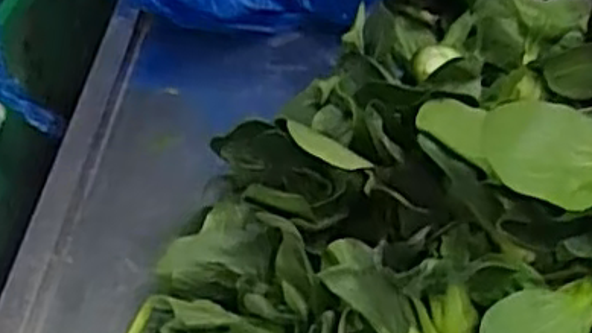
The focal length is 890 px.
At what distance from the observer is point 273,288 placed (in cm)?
49.7

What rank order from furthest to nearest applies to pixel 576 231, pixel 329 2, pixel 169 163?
pixel 329 2 → pixel 169 163 → pixel 576 231

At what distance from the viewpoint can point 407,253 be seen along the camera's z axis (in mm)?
425

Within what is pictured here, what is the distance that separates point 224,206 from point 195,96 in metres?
0.177

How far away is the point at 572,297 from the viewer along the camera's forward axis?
15.64 inches

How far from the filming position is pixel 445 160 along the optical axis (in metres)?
0.461

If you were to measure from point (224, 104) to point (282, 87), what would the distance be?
1.79 inches

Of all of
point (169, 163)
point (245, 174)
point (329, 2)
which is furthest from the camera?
point (329, 2)

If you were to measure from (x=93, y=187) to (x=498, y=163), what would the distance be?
0.308 meters

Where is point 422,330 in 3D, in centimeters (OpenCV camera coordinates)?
(6.2, 8.1, 42.9)

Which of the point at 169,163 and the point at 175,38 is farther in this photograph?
the point at 175,38

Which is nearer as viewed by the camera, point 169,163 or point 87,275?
point 87,275

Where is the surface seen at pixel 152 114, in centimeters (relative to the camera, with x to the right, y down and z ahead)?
(-10.0, -3.6, 64.8)

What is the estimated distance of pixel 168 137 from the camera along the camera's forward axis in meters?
0.632

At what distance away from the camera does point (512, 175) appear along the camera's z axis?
1.270 ft

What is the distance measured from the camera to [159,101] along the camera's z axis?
2.167 feet

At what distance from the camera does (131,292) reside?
53.7cm

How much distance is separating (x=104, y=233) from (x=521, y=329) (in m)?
0.297

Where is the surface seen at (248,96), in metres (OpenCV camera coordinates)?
(-0.033, -0.050, 0.657)

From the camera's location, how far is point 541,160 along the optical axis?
0.398 metres

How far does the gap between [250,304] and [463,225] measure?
0.400 feet

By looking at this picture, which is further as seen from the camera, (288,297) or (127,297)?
(127,297)

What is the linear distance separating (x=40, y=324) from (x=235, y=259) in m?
0.116
